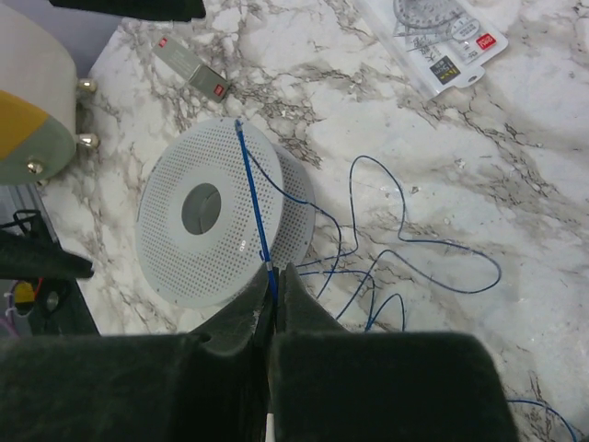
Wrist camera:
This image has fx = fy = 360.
Q: What's the camera-distance offset of the spool seen at (176, 250) beyond point (554, 246)?
A: roughly 0.10 m
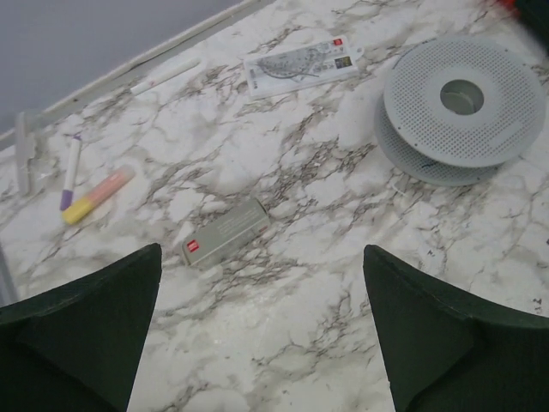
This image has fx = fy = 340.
Q: What's the camera-distance offset of point (240, 136) beyond the small grey box seen at (225, 232)?
A: roughly 0.10 m
